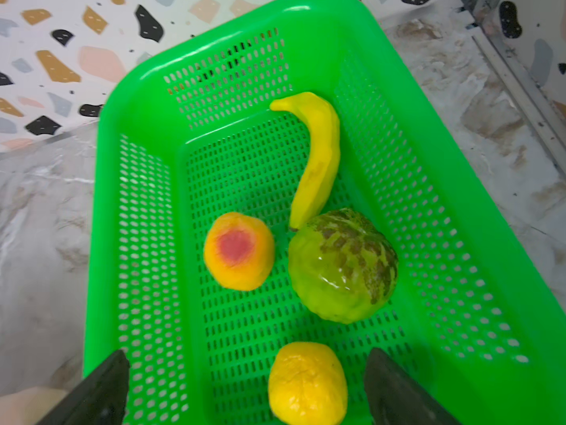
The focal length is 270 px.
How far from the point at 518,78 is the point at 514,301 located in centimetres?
31.6

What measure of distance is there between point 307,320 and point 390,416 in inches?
6.20

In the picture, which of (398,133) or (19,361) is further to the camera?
(19,361)

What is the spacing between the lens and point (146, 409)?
178 millimetres

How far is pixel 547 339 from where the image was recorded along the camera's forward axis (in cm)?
14.0

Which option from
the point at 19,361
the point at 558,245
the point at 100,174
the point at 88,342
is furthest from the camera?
the point at 19,361

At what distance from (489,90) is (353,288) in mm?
255

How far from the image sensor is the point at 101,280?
0.181 m

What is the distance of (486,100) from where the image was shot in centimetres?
29.3

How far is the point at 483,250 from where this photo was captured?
159 millimetres

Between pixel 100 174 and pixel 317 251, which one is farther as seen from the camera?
pixel 100 174

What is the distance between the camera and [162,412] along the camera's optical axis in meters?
0.189

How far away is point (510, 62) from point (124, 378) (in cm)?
47.7

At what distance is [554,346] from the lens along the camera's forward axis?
5.43 inches

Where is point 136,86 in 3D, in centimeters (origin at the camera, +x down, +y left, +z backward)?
(-12.2, 15.3, -25.7)

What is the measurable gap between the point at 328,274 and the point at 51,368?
317 mm

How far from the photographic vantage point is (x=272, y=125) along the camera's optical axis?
12.54 inches

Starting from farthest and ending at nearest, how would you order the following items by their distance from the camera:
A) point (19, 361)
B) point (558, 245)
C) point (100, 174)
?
point (19, 361)
point (558, 245)
point (100, 174)

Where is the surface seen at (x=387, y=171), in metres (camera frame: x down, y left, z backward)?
(-0.031, -0.082, -0.229)

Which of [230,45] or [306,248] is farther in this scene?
[230,45]

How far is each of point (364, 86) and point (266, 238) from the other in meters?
0.144

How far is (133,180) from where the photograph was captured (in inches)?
9.50

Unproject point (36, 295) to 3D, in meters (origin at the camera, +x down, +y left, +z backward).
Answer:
(0.098, 0.308, -0.294)
